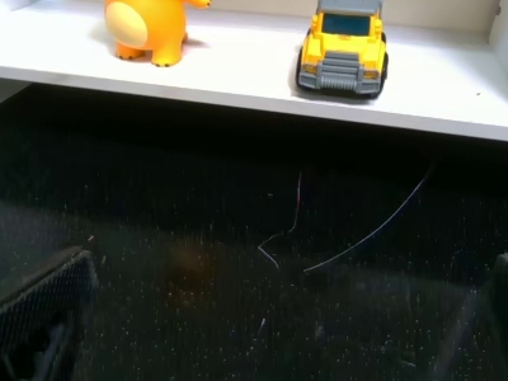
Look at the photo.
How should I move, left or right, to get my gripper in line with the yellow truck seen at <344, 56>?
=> right
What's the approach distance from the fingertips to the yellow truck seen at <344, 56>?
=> 19.7 cm
